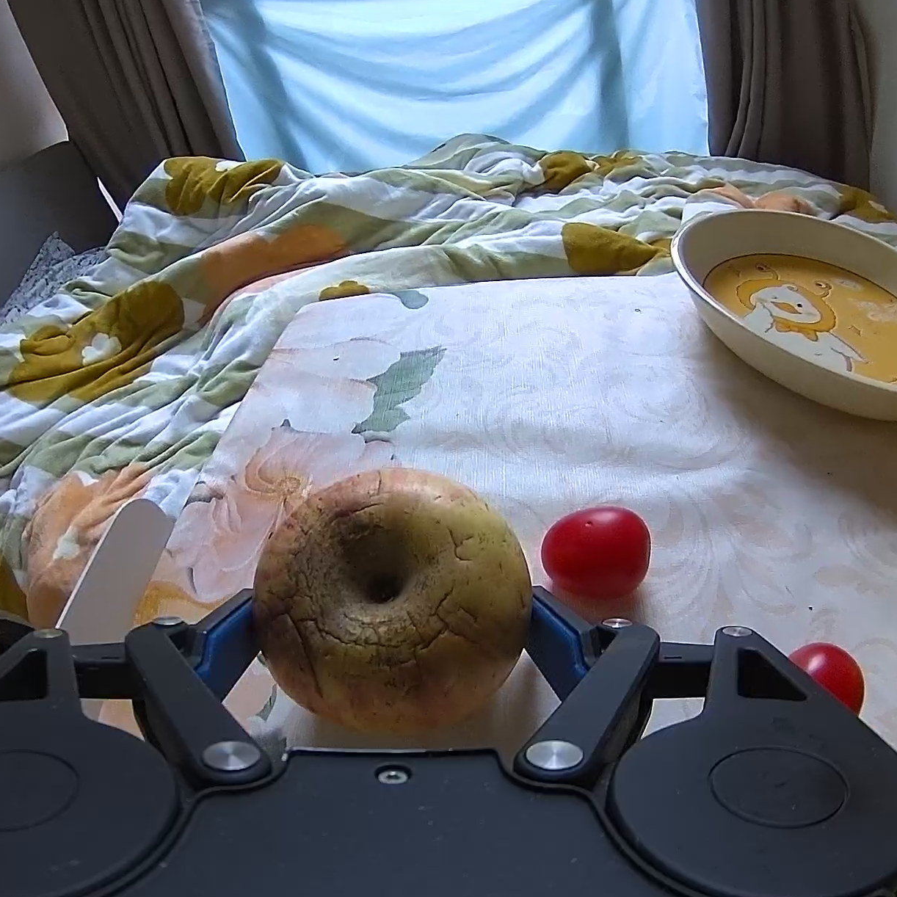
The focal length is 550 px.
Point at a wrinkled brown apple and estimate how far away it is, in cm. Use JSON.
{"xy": [393, 585], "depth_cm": 11.9}
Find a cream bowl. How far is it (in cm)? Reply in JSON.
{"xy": [720, 237], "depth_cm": 27.1}
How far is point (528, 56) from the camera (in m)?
1.07
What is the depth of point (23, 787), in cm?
4.6
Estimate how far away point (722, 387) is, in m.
0.22
